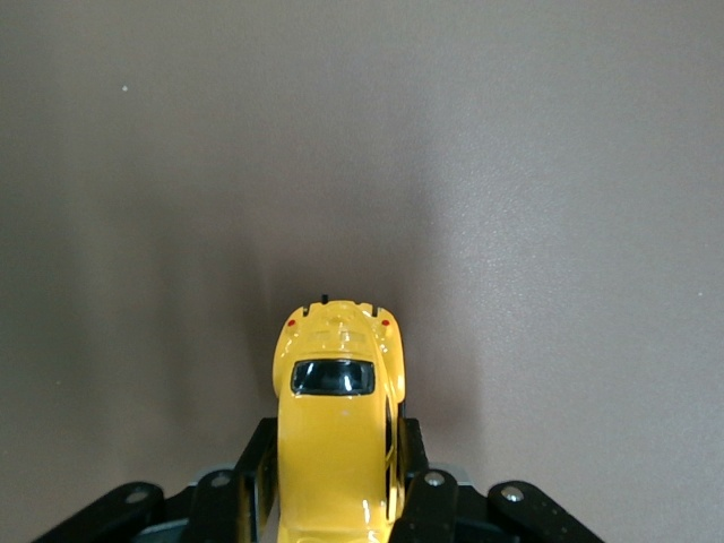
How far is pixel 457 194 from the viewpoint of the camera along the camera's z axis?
0.516 ft

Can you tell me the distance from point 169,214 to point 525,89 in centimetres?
13.7

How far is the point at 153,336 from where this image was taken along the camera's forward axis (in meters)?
0.169

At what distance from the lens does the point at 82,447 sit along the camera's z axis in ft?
0.577

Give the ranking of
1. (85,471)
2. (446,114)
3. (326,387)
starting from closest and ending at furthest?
1. (326,387)
2. (446,114)
3. (85,471)

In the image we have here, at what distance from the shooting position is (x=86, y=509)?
104 millimetres

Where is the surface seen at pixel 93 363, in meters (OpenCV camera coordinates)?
(-0.108, 0.035, 0.172)

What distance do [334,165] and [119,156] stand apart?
0.082 metres

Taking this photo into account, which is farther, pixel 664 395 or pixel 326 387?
pixel 664 395

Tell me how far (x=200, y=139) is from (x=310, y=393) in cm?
10.1

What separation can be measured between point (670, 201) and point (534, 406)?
0.087 metres

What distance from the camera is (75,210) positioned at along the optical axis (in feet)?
0.547

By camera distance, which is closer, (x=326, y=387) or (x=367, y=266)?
(x=326, y=387)

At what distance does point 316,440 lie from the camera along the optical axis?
0.131 metres

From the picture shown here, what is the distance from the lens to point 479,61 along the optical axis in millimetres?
153

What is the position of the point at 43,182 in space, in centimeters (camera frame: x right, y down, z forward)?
(-12.4, -3.6, 16.7)

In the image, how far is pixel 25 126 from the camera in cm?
16.5

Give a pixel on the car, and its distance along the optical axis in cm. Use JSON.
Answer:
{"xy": [336, 434], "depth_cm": 13.1}
